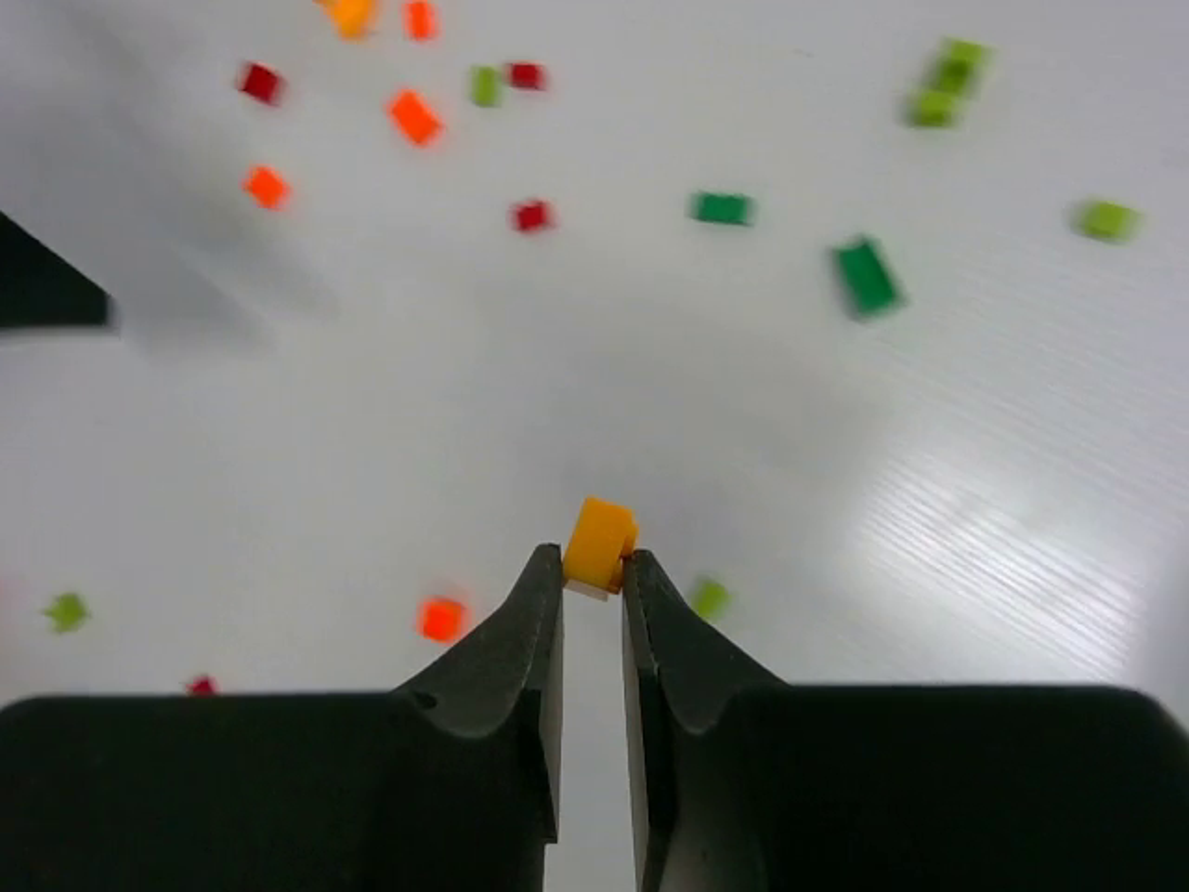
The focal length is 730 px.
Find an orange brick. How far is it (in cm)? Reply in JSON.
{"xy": [411, 112], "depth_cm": 34.9}
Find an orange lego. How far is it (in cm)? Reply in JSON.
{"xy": [601, 543], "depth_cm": 13.7}
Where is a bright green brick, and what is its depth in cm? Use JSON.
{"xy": [1108, 222], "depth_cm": 26.9}
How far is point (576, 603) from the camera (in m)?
0.330
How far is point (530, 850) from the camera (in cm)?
7.1
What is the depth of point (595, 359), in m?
0.330
